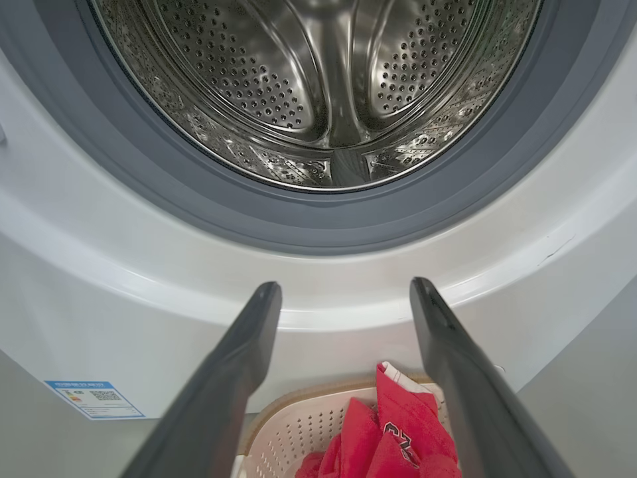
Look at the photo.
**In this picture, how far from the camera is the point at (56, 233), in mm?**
229 millimeters

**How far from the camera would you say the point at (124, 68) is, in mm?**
230 millimeters

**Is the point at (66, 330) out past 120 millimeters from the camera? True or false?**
True

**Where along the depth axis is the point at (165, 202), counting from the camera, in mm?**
221 millimeters

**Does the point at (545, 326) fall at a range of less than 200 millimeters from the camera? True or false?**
False

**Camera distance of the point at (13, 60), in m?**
0.157 meters

